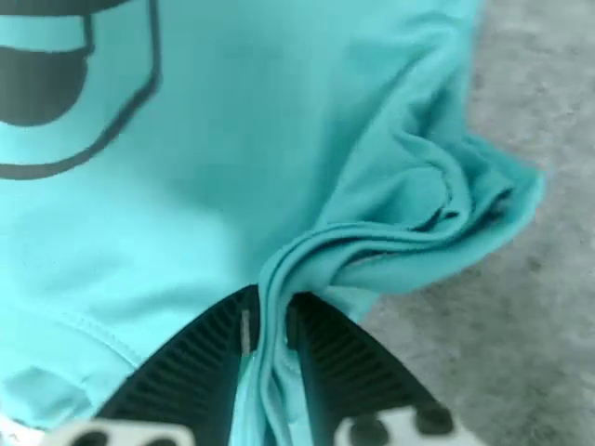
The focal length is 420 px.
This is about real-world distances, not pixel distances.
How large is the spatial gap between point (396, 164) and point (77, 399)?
0.13m

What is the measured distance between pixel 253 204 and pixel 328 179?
0.084 ft

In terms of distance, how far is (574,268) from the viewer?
156 millimetres

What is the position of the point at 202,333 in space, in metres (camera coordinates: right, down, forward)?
(-0.024, 0.028, 0.106)

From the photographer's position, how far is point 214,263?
14.0cm

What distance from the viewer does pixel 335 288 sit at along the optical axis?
0.14 metres

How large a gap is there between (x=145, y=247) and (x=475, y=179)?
4.18 inches

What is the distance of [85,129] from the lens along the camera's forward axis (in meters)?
0.13

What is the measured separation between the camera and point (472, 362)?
0.17 meters

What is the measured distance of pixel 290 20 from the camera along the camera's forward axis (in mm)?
119

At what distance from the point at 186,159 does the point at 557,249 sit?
5.28 inches

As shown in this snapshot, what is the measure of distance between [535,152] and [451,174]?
0.04m

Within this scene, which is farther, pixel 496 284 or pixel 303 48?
pixel 496 284

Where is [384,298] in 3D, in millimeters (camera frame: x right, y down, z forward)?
(34, 29, 161)

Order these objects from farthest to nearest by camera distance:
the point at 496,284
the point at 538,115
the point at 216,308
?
the point at 496,284, the point at 538,115, the point at 216,308

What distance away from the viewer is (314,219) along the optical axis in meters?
0.14

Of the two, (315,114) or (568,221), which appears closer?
(315,114)

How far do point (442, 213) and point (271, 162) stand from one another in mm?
55

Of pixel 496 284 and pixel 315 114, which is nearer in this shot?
pixel 315 114

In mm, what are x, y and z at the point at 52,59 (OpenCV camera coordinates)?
(-69, -47, 120)

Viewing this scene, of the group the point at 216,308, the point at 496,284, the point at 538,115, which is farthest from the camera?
the point at 496,284

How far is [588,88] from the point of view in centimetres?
13.4

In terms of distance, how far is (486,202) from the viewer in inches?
5.02
